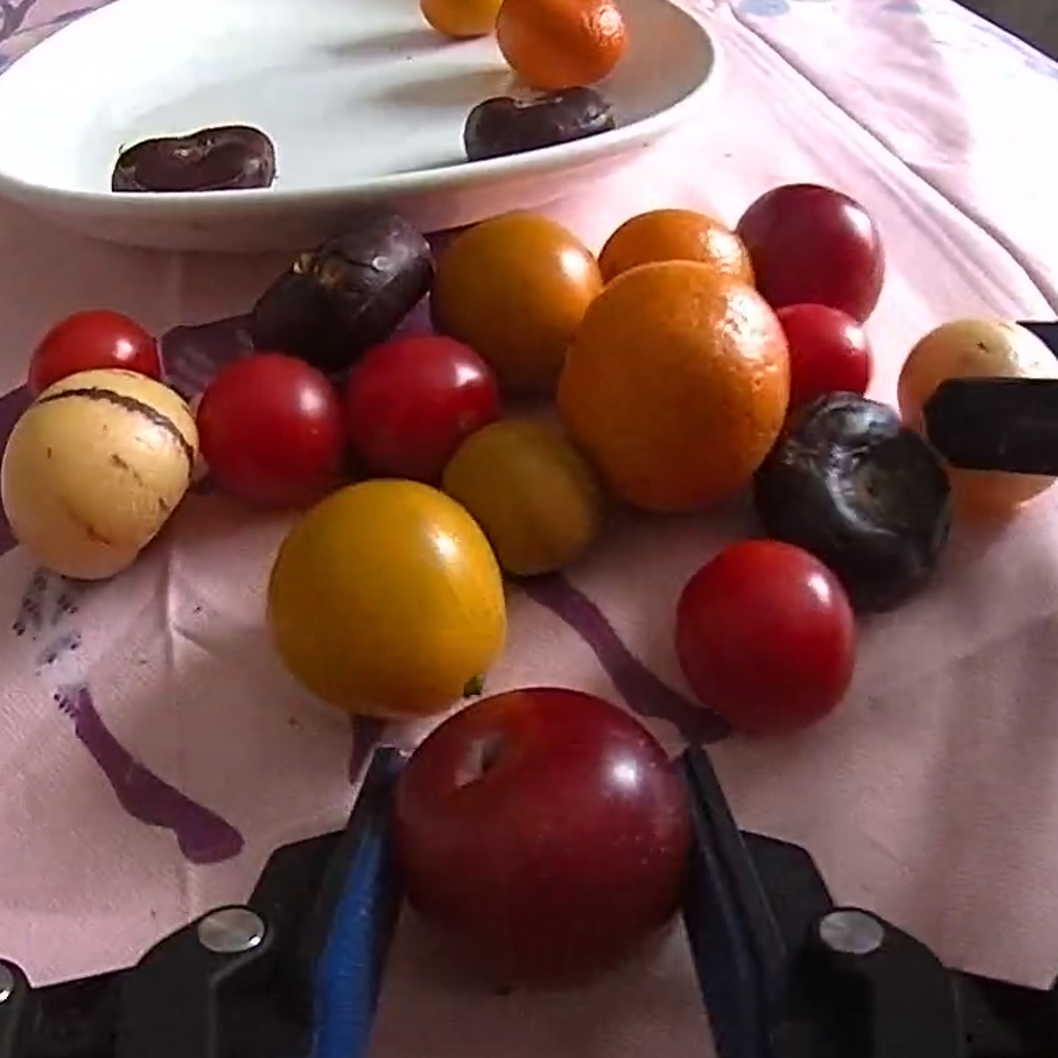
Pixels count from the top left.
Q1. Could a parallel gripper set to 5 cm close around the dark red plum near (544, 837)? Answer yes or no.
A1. yes

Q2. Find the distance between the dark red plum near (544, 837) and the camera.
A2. approx. 9.5 cm

